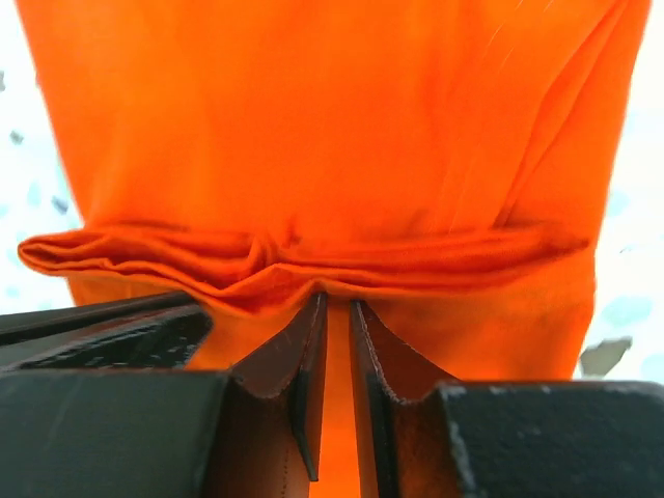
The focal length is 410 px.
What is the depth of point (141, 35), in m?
0.155
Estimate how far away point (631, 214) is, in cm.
12.9
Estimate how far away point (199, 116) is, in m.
0.154
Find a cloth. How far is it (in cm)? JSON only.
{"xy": [407, 156], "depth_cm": 13.3}
